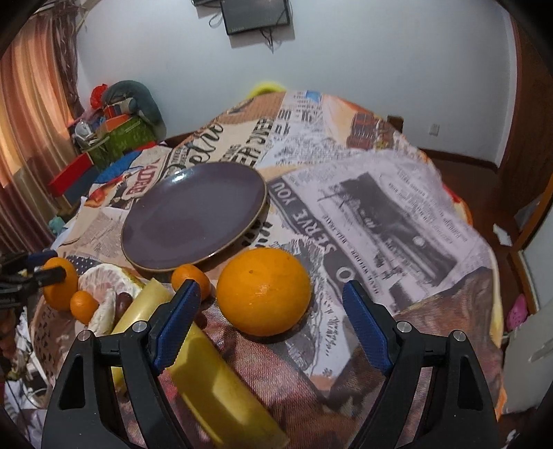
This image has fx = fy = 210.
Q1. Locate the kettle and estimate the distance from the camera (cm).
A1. I don't see a kettle.

